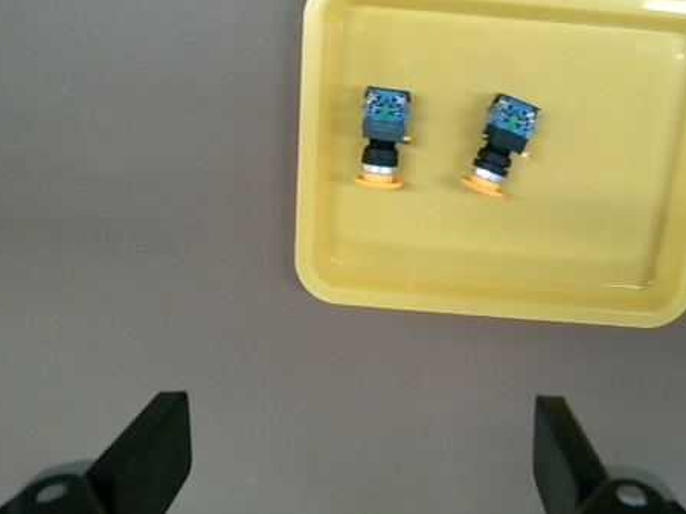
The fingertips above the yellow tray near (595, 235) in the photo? no
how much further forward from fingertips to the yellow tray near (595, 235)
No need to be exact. ~34 cm
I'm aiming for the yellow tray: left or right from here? right
